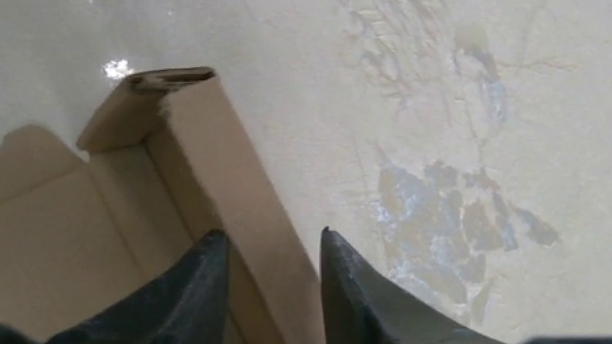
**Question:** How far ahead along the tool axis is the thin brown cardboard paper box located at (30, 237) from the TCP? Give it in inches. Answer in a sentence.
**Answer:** Moving straight along its axis, the tool tip reaches the level of the thin brown cardboard paper box located at (30, 237) after 1.2 inches.

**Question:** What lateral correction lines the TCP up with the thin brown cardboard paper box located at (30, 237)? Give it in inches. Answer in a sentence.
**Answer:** With respect to the gripper tips, the lateral displacement of the thin brown cardboard paper box located at (30, 237) is 3.8 inches left.

